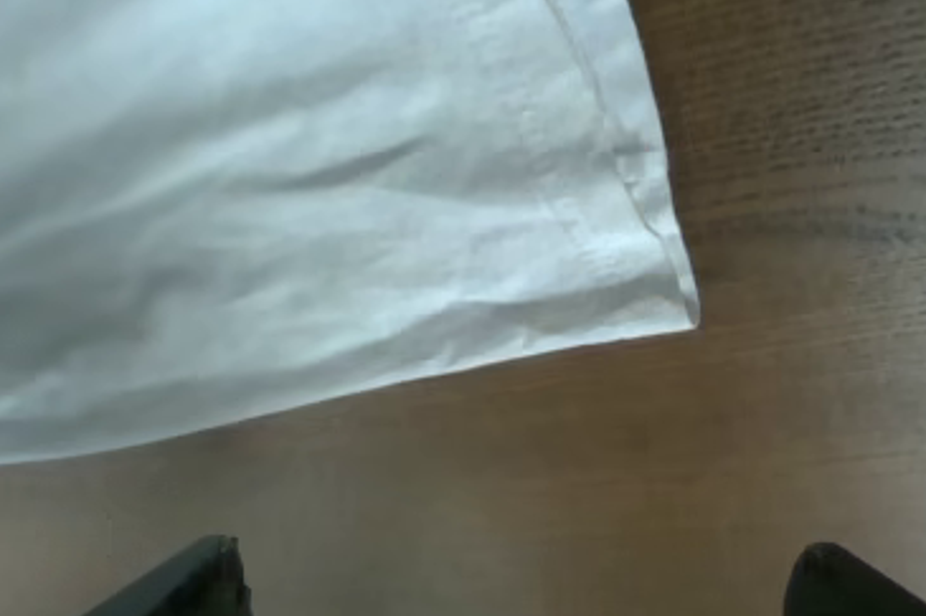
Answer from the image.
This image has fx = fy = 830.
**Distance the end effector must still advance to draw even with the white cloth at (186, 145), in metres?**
0.136 m

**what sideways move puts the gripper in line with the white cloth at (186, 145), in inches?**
Left: 3.4 in

